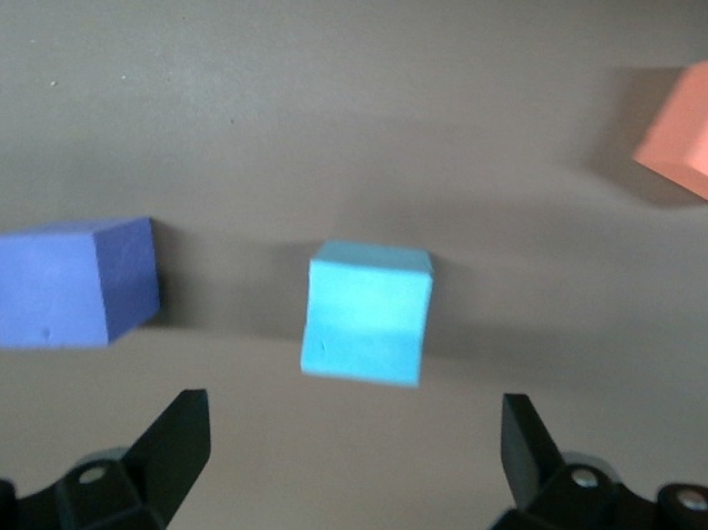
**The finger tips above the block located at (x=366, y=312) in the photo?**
no

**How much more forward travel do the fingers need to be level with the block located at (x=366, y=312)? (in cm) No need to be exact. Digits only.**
9

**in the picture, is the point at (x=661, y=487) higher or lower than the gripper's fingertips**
lower

